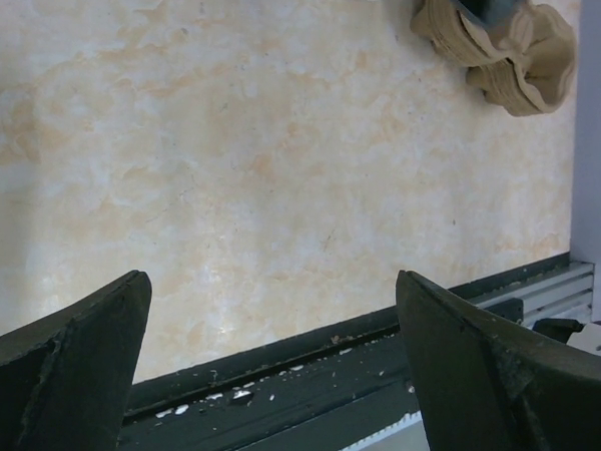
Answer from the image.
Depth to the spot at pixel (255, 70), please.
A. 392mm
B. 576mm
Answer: A.
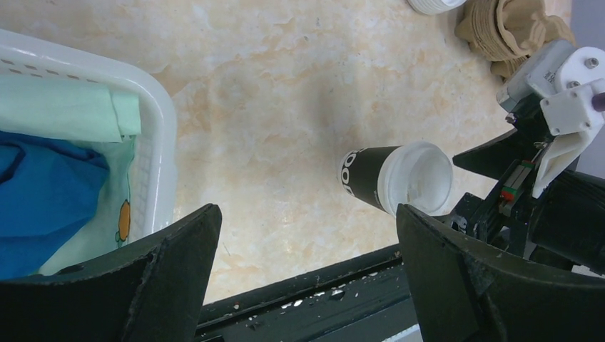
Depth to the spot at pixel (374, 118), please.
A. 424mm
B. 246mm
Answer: A.
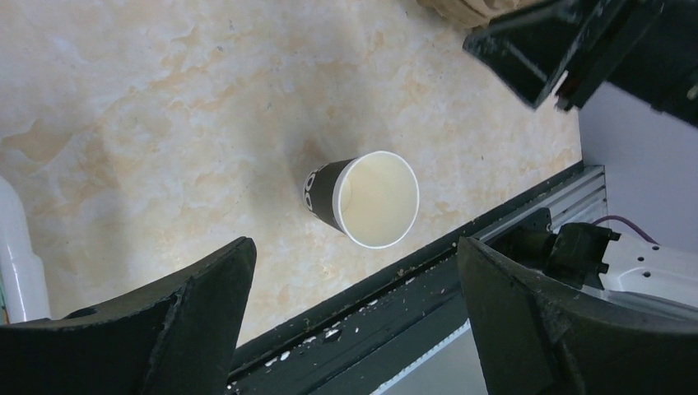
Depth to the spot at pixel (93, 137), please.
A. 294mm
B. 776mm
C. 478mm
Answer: A.
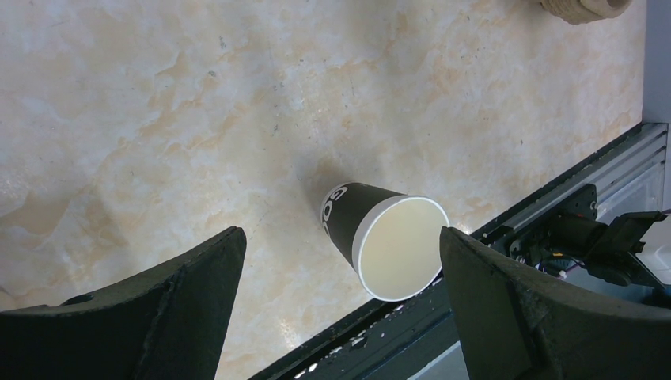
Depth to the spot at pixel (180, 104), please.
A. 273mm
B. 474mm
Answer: A.
